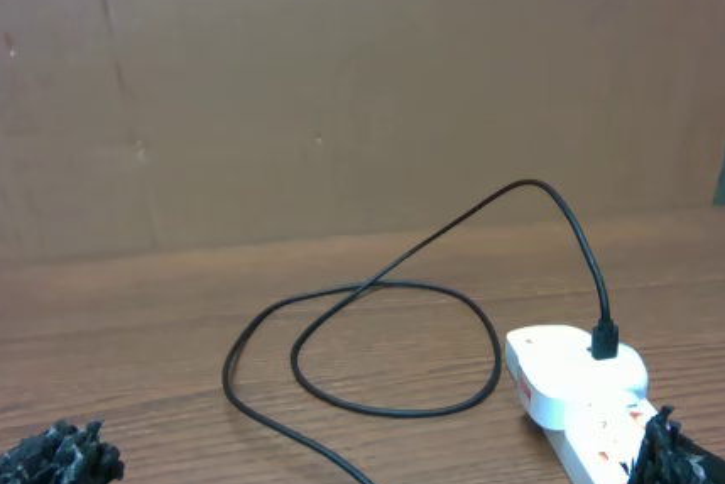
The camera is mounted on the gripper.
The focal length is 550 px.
Input: What's the left-right separation from the fingertips to the white adapter at column 580, row 391?
Output: 4.5 inches right
Input: Moving forward 10 inches along where it's aimed, does the hand stay short of the white adapter at column 580, row 391? (Y/N)
Output: N
